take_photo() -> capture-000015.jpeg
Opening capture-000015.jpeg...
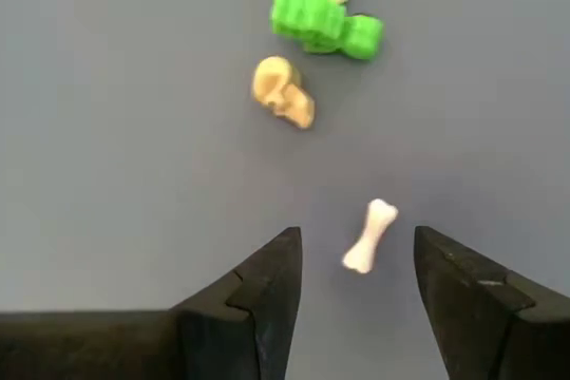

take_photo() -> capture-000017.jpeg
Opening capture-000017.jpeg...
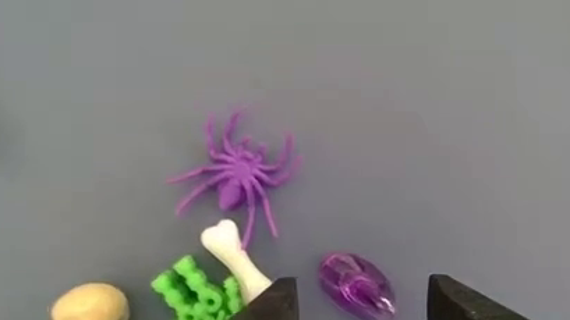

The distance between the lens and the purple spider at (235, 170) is 12 cm.
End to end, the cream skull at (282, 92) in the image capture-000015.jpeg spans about 2 cm.
